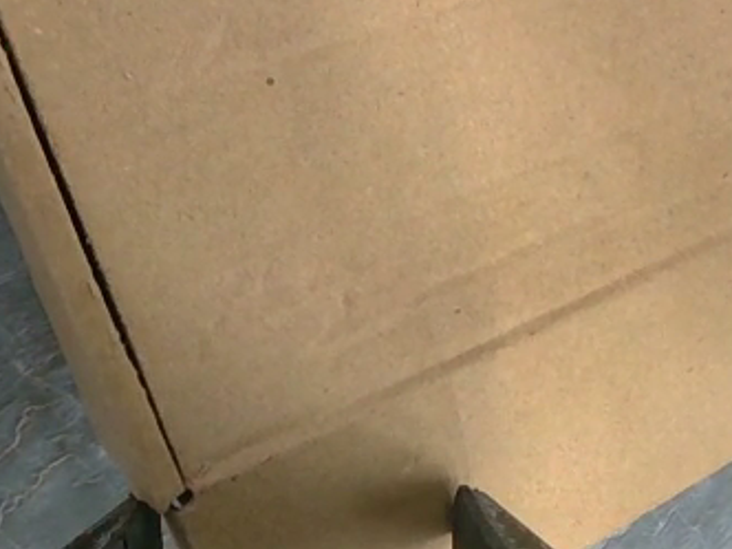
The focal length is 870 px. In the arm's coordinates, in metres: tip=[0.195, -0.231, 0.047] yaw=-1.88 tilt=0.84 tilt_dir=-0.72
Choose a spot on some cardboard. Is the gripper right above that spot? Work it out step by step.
Cardboard: pixel (521, 188)
Going straight down, the gripper lands at: (304, 518)
Gap right in the image ~ 0.032 m
Gap up in the image ~ 0.055 m
Image right, in the arm's axes = (cos(yaw), sin(yaw)) = (cos(-1.88), sin(-1.88)) = (-0.304, -0.953)
Image up, in the arm's axes = (-sin(yaw), cos(yaw)) = (0.953, -0.304)
Move = gap right * image right + gap up * image up = 0.032 * (-0.304, -0.953) + 0.055 * (0.953, -0.304) = (0.043, -0.047) m
Target = tip + move = (0.195, -0.231) + (0.043, -0.047) = (0.238, -0.278) m
Distance to move = sqrt(0.043**2 + (-0.047)**2) = 0.064 m
Lined up (within 0.02 m)? 0.064 >= 0.02, so no
